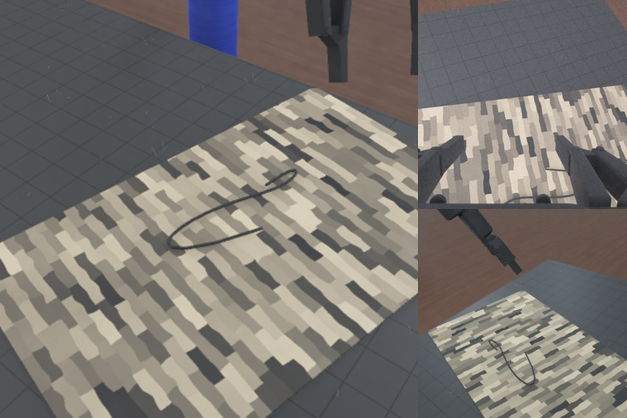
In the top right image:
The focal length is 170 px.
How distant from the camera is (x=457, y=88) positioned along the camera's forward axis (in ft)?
0.996

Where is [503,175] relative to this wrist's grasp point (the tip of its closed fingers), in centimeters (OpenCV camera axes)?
(-2.0, 8.1, 12.8)

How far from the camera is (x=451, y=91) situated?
0.981 feet

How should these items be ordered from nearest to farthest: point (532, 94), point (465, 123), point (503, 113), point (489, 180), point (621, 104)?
point (489, 180) → point (465, 123) → point (503, 113) → point (532, 94) → point (621, 104)

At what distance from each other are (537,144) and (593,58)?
0.248 meters

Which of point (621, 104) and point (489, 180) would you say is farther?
point (621, 104)

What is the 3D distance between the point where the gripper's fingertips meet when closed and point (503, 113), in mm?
166

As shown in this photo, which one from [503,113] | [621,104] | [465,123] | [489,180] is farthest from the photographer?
[621,104]

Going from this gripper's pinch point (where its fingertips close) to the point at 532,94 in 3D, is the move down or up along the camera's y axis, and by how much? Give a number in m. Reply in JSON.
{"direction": "up", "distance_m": 0.051}

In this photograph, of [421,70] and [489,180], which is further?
[421,70]

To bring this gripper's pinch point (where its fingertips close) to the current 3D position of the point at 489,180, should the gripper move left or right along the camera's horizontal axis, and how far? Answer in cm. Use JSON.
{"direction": "left", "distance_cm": 4.1}

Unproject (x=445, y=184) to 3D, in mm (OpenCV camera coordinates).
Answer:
(-114, 117, 248)

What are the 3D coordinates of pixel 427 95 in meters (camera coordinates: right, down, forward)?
(-0.163, -0.016, 0.288)

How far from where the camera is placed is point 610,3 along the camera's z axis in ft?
5.244

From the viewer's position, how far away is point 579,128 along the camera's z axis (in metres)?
0.325

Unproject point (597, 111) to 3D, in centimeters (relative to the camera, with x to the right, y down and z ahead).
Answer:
(15.4, 1.5, 34.6)

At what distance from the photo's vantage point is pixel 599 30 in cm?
43.4

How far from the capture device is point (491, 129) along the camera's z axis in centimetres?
28.9

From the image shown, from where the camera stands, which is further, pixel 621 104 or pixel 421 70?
pixel 621 104

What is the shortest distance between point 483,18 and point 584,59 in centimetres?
24.5

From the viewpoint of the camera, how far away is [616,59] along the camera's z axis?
410 millimetres

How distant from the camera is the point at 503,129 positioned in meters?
0.294

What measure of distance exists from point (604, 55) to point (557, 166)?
28.9cm

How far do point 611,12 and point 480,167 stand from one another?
1.691 ft

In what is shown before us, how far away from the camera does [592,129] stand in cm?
33.0

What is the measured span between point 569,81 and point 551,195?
0.222 metres

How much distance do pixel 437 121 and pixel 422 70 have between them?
0.100 m
